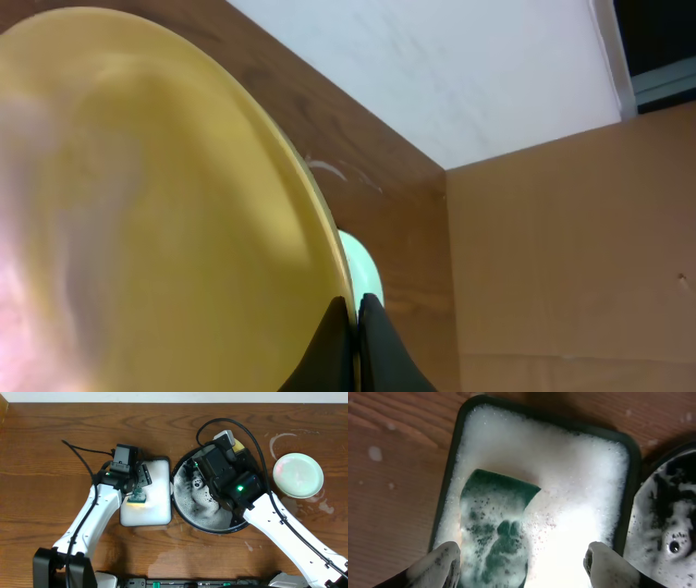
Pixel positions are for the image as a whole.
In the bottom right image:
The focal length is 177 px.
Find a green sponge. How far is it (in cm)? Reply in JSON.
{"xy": [490, 527], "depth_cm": 16.3}
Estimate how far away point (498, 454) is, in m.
0.177
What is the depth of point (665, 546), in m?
0.230
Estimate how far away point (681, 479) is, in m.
0.233
